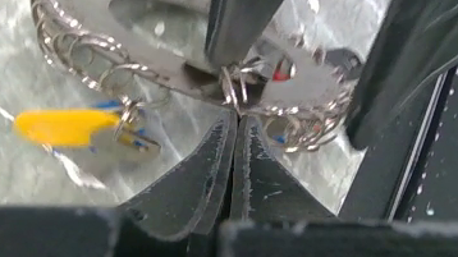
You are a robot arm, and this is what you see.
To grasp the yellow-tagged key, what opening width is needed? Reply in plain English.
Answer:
I'd put it at 1.6 cm.
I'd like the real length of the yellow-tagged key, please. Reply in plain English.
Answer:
around 3.6 cm
